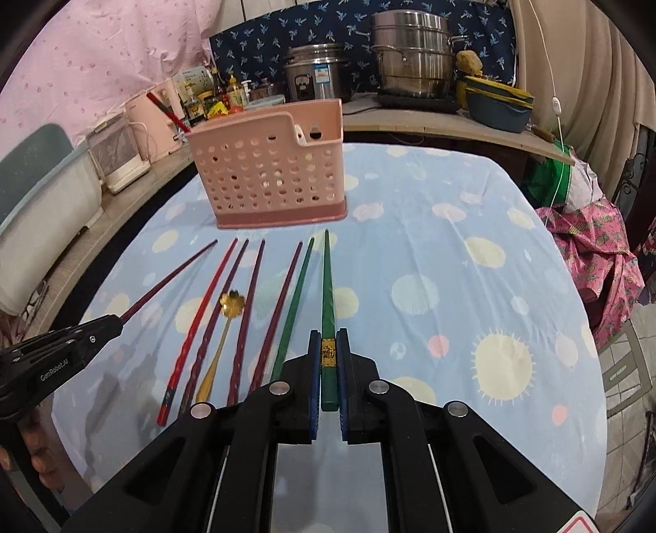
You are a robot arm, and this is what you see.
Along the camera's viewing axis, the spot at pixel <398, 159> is 43.6cm out.
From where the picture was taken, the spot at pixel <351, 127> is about 56.9cm away.
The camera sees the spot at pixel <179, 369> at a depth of 19.9cm.
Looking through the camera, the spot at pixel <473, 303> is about 21.3cm away.
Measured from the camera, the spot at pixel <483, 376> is 16.7cm away.
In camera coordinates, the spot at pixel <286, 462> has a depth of 14.5cm.
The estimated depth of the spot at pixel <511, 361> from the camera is 16.9cm.
